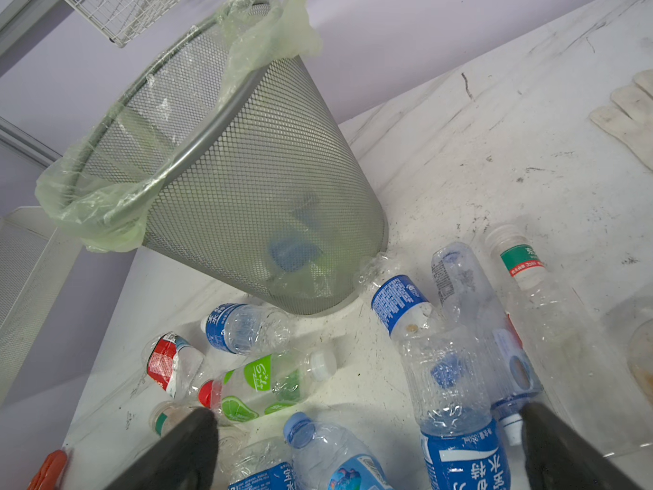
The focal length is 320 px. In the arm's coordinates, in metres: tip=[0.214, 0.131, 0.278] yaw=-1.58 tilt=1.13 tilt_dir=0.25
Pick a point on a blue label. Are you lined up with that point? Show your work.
Blue label: at (466, 459)
Where the gripper would land, going straight down: (490, 447)
Offset right in the picture: about -0.018 m
Offset up in the picture: about -0.007 m
Picture right, in the arm's axes = (cos(yaw), sin(yaw)) = (cos(-1.58), sin(-1.58)) = (-0.009, -1.000)
Picture up, in the arm's axes = (-sin(yaw), cos(yaw)) = (1.000, -0.009)
Move = offset right * picture right + offset up * picture up = -0.018 * (-0.009, -1.000) + (-0.007) * (1.000, -0.009) = (-0.007, 0.018) m
Target = tip + move = (0.214, 0.131) + (-0.007, 0.018) = (0.207, 0.149) m
Length of the move = sqrt((-0.007)^2 + 0.018^2) = 0.019 m
Lined up (within 0.02 m)? 0.019 < 0.02, so yes
